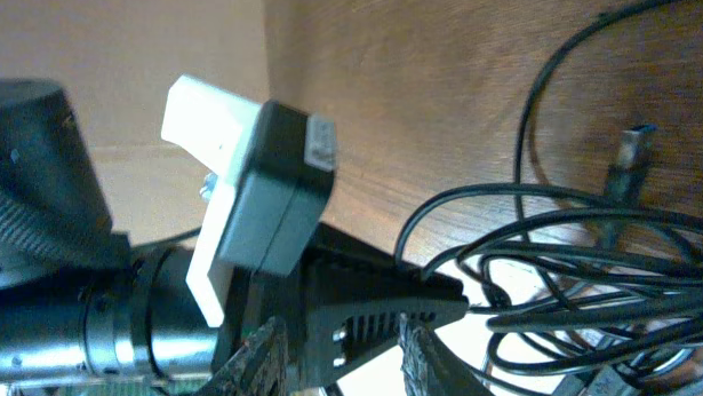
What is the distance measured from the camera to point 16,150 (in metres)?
0.115

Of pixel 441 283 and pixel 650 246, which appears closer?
pixel 650 246

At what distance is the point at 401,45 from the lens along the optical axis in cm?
27.5

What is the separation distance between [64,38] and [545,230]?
0.748 m

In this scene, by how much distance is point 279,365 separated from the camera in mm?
84

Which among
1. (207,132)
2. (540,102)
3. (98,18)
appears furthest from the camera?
(98,18)

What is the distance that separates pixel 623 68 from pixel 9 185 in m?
0.214

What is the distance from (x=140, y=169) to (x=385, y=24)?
0.586m

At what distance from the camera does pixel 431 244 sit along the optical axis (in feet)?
0.880

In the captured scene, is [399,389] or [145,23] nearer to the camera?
[399,389]

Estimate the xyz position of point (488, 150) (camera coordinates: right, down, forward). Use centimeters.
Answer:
(7.5, -2.6, 20.5)

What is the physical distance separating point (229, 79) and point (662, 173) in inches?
27.26

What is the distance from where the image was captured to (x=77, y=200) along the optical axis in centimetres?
13.5

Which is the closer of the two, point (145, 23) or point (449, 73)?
point (449, 73)

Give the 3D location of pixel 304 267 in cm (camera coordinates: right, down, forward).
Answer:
(-1.9, 2.8, 15.1)

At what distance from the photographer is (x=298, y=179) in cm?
9.7

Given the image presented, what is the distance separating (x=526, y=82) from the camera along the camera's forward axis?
0.177 m

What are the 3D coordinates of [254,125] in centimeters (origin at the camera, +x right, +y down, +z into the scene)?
(-2.9, -2.2, 11.1)

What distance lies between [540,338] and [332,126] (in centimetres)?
15.1

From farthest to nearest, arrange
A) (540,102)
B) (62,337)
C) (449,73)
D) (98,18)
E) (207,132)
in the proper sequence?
(98,18) → (449,73) → (540,102) → (62,337) → (207,132)

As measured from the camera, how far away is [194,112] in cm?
11.8

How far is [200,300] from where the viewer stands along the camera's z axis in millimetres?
127

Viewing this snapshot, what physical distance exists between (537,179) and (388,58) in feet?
0.558
